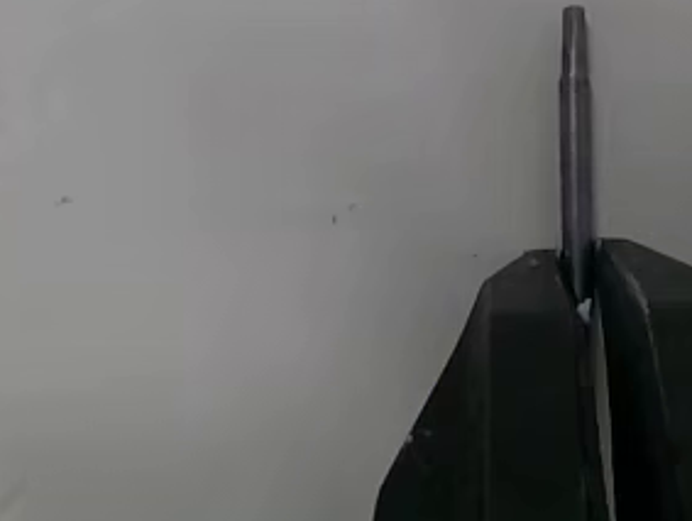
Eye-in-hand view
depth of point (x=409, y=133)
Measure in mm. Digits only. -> 111
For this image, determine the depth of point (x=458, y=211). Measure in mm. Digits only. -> 110
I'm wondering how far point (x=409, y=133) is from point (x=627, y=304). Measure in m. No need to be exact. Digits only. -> 0.04
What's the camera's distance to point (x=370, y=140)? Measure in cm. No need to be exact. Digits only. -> 11
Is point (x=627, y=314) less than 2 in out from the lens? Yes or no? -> No
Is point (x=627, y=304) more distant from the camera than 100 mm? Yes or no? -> No
